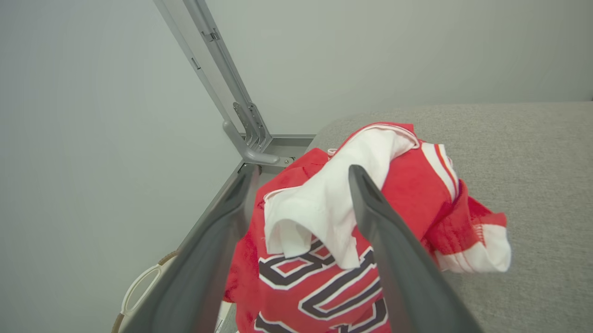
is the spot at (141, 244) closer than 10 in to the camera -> No.
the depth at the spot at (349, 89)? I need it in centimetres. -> ~60.5 cm.
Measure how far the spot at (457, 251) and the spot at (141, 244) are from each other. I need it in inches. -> ~25.4 in.
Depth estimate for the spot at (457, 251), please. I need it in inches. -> ~4.8 in.
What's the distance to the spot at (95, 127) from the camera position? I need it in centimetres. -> ~45.3 cm.
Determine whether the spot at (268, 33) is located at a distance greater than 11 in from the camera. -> Yes.
